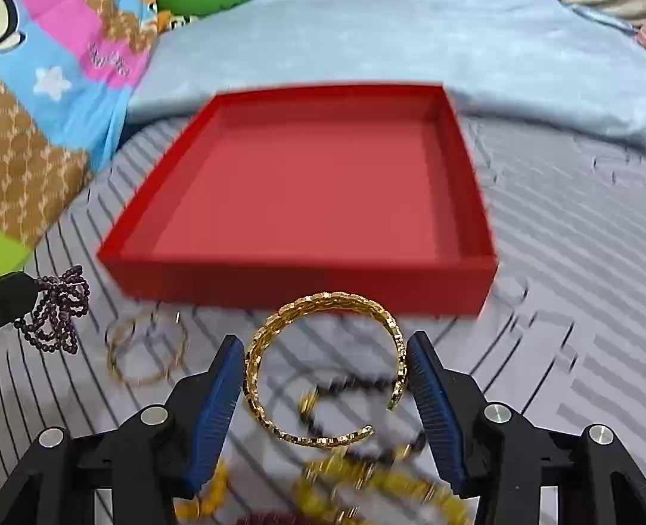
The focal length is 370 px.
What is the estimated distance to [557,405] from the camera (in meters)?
0.164

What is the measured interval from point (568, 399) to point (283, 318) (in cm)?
16.4

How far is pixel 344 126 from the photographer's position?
0.369 meters

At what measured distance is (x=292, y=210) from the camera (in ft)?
0.946

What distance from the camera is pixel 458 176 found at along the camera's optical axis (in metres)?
0.257

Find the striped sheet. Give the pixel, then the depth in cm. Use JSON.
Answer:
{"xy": [592, 268], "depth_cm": 21.7}

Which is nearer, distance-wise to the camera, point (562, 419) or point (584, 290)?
point (562, 419)

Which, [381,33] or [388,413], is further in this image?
[381,33]

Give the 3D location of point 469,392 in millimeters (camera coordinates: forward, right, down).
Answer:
(87, 38, 34)

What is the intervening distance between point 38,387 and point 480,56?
602mm

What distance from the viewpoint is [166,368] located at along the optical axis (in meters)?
0.210

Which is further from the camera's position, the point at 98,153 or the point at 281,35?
the point at 281,35

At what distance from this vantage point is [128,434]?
0.226 feet

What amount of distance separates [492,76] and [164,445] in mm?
457

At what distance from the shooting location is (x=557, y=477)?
6.2cm

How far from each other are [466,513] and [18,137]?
56.6 centimetres

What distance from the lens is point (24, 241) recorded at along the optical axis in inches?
12.40

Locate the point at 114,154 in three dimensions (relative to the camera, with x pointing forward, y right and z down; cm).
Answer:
(43.0, -28.5, -14.5)

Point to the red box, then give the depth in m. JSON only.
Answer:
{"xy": [300, 184], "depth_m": 0.310}
